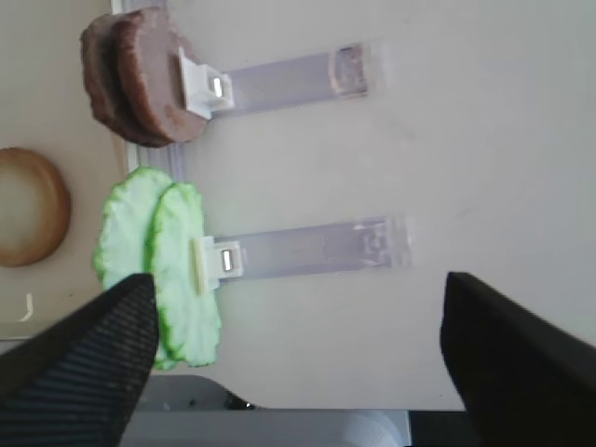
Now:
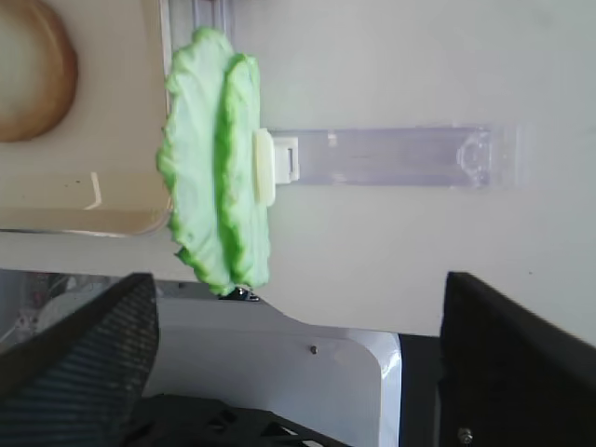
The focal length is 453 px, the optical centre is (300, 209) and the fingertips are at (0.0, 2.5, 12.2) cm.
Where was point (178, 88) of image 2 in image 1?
[110, 211]
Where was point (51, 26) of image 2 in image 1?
[50, 176]
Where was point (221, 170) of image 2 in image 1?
[148, 266]
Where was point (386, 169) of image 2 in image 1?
[310, 259]
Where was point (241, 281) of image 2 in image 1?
[177, 357]
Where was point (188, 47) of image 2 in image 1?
[122, 183]
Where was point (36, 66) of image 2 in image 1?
[39, 206]
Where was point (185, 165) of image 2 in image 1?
[115, 263]
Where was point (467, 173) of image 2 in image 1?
[373, 258]
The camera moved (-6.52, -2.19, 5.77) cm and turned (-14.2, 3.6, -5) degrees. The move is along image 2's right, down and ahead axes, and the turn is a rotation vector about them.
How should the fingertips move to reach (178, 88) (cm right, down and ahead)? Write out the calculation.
In image 1: (110, 211)
Lens distortion: small
With the camera's turn undone = (110, 211) rotated by (14.2, -3.6, 5) degrees = (74, 76)
Parallax in x = 74 - 178 = -104 px
Pixels from centre = 74 - 300 = -226 px
Depth = (focal length * move right - pixels from centre * move ahead) / parallax = (453 * (-6.52) - (-226) * 5.77) / (-104) = (-2953.56 - (-1304.02)) / (-104) = -1649.54 / (-104) = 15.9 cm
Right of the camera = (x - centre x) * depth / focal length = (178 - 300) * 15.9 / 453 = -4.3 cm
Down from the camera = (y - centre y) * depth / focal length = (88 - 209) * 15.9 / 453 = -4.2 cm
Offset = (right, down, depth) - fingertips = (-4.3, -4.2, 15.9) - (0.0, 2.5, 12.2) = (-4.3, -6.7, 3.7) cm
Would closing now pinch that exact spot? no
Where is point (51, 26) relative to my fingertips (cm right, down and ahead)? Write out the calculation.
In image 1: (50, 176)
Lens distortion: small
With the camera's turn undone = (50, 176) rotated by (14.2, -3.6, 5) degrees = (5, 29)
Parallax in x = 5 - 51 = -46 px
Pixels from centre = 5 - 300 = -295 px
Depth = (focal length * move right - pixels from centre * move ahead) / parallax = (453 * (-6.52) - (-295) * 5.77) / (-46) = (-2953.56 - (-1702.15)) / (-46) = -1251.41 / (-46) = 27.2 cm
Right of the camera: about -14.8 cm
Down from the camera: about -10.8 cm
Offset = (right, down, depth) - fingertips = (-14.8, -10.8, 27.2) - (0.0, 2.5, 12.2) = (-14.8, -13.3, 15.0) cm
Would closing now pinch that exact spot? no
